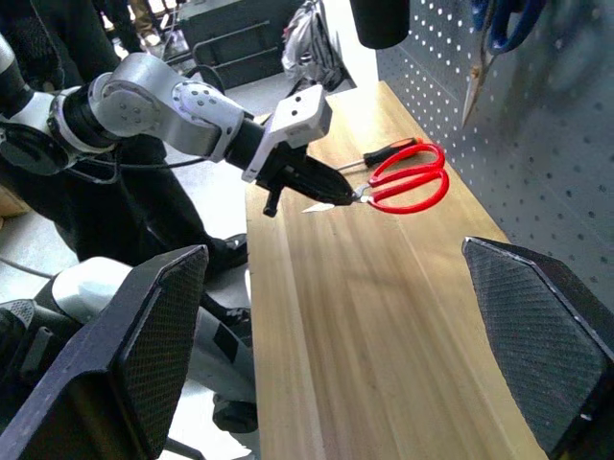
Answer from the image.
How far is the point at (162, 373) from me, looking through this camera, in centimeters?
7.2 cm
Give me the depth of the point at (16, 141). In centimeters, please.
35.9 cm
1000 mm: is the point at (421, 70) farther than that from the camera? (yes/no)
no
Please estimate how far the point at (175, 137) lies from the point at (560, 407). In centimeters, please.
33.2 cm
